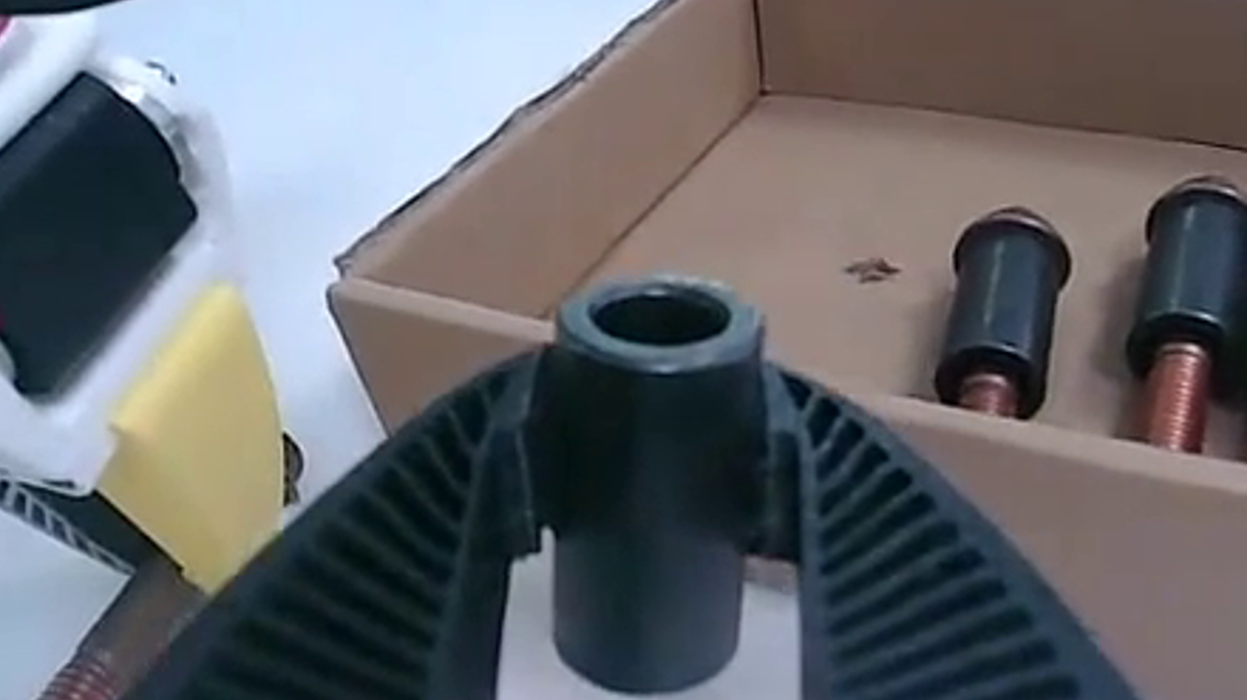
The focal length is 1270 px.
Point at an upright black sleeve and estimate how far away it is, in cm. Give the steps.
Location: (658, 486)
Edge pixels: (647, 281), (647, 692)
Apparent size = 692 − 281 = 411 px
Real size ≈ 3.9 cm
Distance = focal length × real size / apparent size = 1270 × 3.9 / 411 = 12.1 cm
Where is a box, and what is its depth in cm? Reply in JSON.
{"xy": [1118, 545], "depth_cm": 15.5}
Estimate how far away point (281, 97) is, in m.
0.448
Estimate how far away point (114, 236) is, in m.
0.148
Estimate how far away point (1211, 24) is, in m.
0.259
